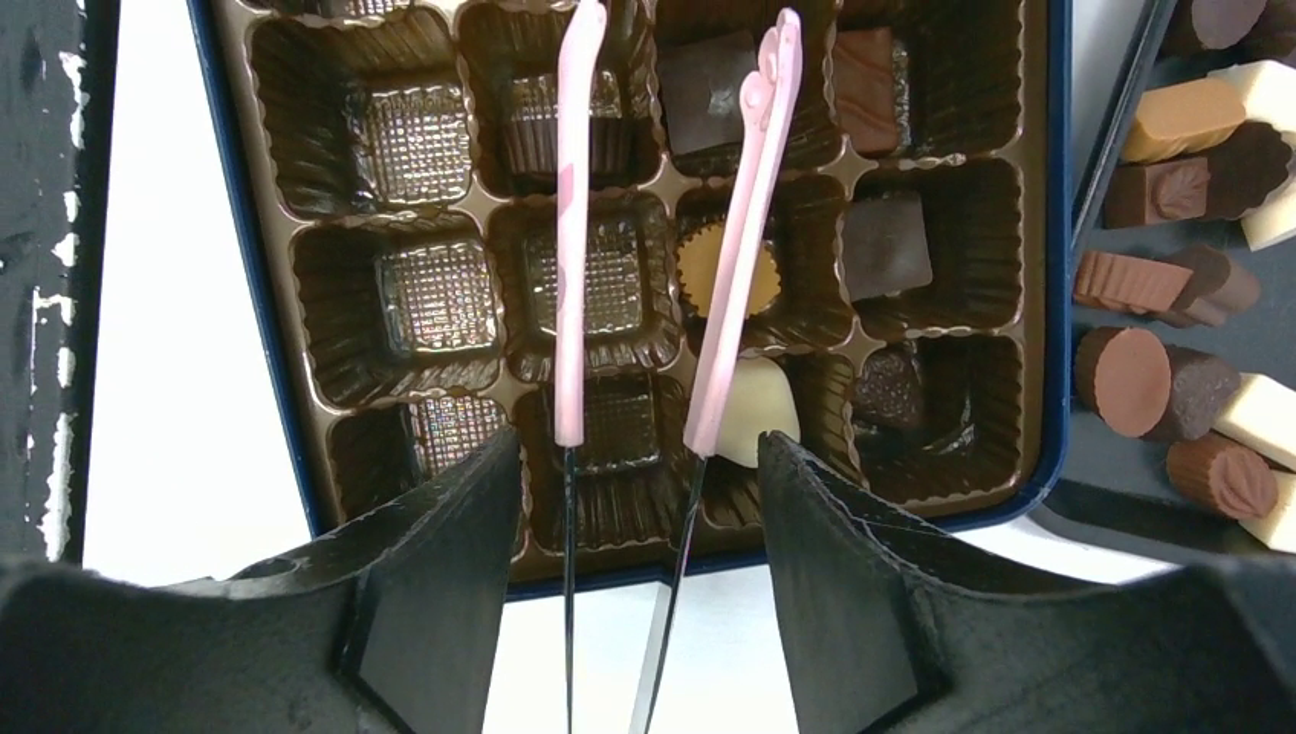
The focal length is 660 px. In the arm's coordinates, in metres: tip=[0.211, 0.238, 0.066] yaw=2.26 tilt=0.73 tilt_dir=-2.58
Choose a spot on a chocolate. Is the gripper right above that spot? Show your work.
Chocolate: pixel (1221, 474)
Going straight down, the gripper lands at: (620, 399)
Offset right in the picture ~ 0.202 m
Offset up in the picture ~ -0.029 m
Picture right, in the arm's axes = (cos(yaw), sin(yaw)) = (cos(2.26), sin(2.26)) = (-0.636, 0.772)
Picture up, in the arm's axes = (-sin(yaw), cos(yaw)) = (-0.772, -0.636)
Move = offset right * picture right + offset up * picture up = 0.202 * (-0.636, 0.772) + (-0.029) * (-0.772, -0.636) = (-0.106, 0.174) m
Goal = tip + move = (0.211, 0.238) + (-0.106, 0.174) = (0.105, 0.412) m
Distance to move = sqrt((-0.106)**2 + 0.174**2) = 0.204 m
Lined up (within 0.02 m)? 0.204 >= 0.02, so no
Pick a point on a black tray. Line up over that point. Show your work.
Black tray: pixel (1113, 505)
Going straight down, the gripper lands at: (620, 399)
Offset right in the picture ~ 0.169 m
Offset up in the picture ~ -0.041 m
Picture right, in the arm's axes = (cos(yaw), sin(yaw)) = (cos(2.26), sin(2.26)) = (-0.636, 0.772)
Picture up, in the arm's axes = (-sin(yaw), cos(yaw)) = (-0.772, -0.636)
Move = offset right * picture right + offset up * picture up = 0.169 * (-0.636, 0.772) + (-0.041) * (-0.772, -0.636) = (-0.076, 0.157) m
Goal = tip + move = (0.211, 0.238) + (-0.076, 0.157) = (0.135, 0.395) m
Distance to move = sqrt((-0.076)**2 + 0.157**2) = 0.174 m
Lined up before the move (within 0.02 m)? 0.174 >= 0.02, so no
